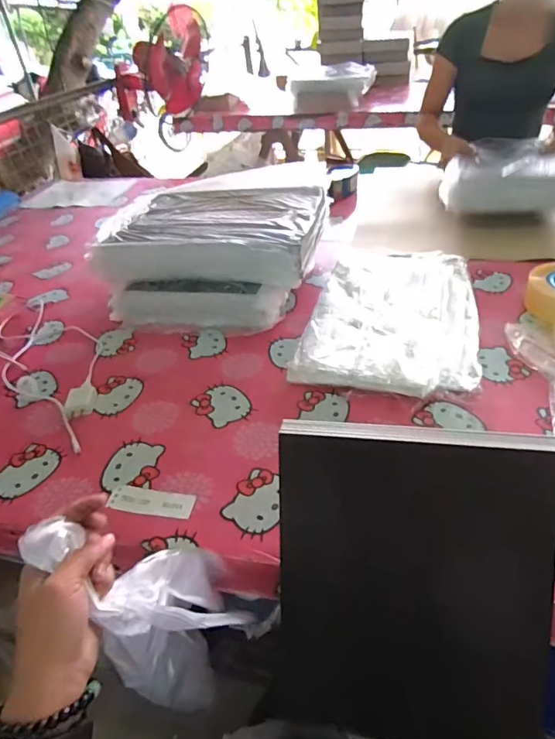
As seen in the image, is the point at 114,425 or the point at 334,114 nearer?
the point at 114,425

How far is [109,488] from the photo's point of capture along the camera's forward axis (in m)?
0.60

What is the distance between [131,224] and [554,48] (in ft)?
3.96

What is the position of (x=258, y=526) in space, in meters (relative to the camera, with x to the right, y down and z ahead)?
(-0.020, 0.174, 0.538)

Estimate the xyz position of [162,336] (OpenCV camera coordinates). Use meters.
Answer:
(-0.201, -0.060, 0.828)

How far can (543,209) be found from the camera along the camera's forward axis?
0.94 metres

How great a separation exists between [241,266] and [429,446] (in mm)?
479

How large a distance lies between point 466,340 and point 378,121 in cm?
171.5

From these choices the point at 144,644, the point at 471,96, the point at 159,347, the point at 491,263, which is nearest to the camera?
the point at 144,644

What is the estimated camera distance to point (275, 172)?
96.3 centimetres

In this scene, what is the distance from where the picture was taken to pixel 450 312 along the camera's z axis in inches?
29.08

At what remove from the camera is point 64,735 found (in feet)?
1.07

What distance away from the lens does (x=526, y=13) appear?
3.563 feet

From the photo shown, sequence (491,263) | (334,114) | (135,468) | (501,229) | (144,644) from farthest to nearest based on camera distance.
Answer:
(334,114)
(501,229)
(491,263)
(135,468)
(144,644)

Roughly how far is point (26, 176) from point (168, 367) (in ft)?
4.50

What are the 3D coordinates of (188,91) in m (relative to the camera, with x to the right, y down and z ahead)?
(-0.379, -1.189, 1.904)

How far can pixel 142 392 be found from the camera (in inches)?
28.81

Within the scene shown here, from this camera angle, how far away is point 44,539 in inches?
14.44

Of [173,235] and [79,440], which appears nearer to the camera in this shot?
[79,440]

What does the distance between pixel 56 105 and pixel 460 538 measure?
196.7cm

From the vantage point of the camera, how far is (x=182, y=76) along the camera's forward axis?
185.7cm

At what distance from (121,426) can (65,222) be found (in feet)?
2.77
